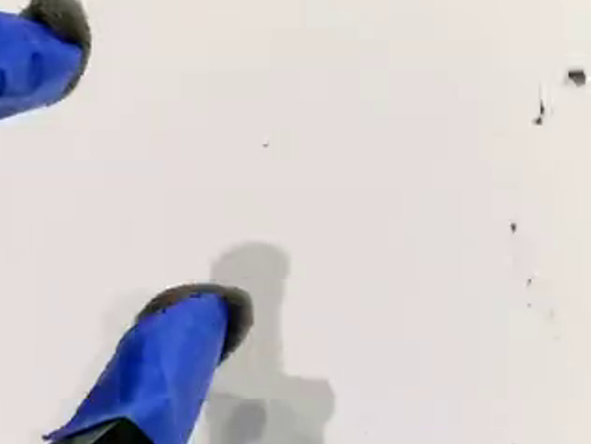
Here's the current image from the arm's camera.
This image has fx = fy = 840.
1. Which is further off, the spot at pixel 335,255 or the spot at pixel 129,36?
spot at pixel 129,36
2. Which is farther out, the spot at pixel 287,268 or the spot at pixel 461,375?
spot at pixel 287,268
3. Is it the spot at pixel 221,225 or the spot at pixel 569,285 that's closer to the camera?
spot at pixel 569,285
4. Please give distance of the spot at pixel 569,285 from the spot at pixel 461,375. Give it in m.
0.021
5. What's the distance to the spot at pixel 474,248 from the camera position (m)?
0.137
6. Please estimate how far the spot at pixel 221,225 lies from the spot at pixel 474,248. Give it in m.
0.055
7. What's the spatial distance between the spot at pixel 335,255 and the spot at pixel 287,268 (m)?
0.011
